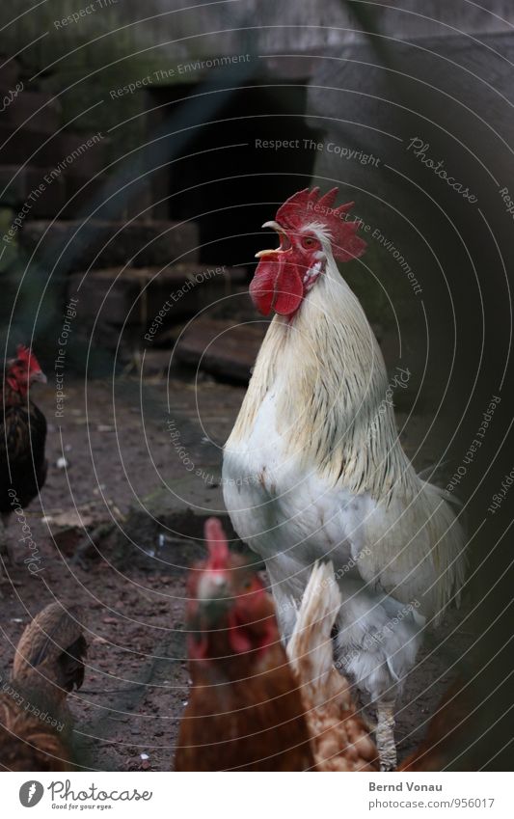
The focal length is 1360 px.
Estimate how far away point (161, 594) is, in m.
1.654
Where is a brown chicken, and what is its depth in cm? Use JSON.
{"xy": [238, 674], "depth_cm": 109.4}
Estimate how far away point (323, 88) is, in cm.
162.7
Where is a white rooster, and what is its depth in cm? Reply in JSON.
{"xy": [338, 463], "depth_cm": 124.7}
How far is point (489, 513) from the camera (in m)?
0.971
